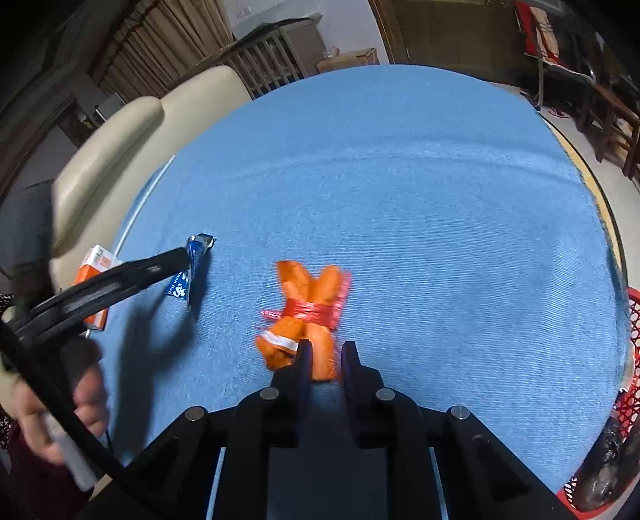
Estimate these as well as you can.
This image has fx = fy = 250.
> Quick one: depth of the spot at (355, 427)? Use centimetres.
6.8 cm.
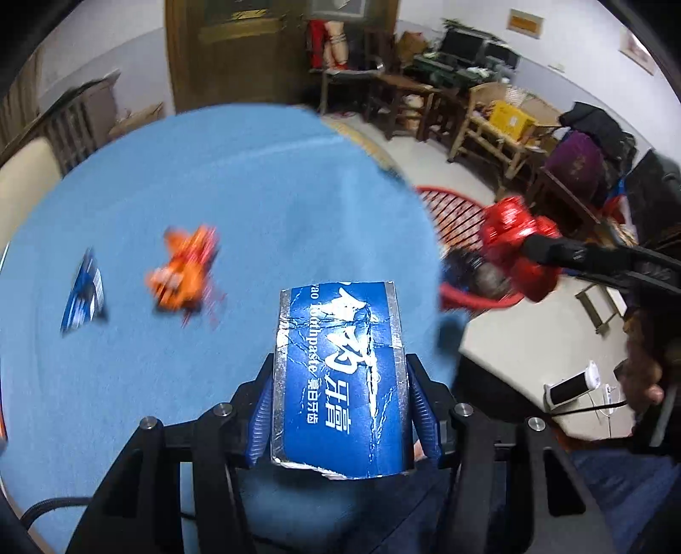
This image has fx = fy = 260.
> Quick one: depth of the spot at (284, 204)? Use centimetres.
24.7 cm.
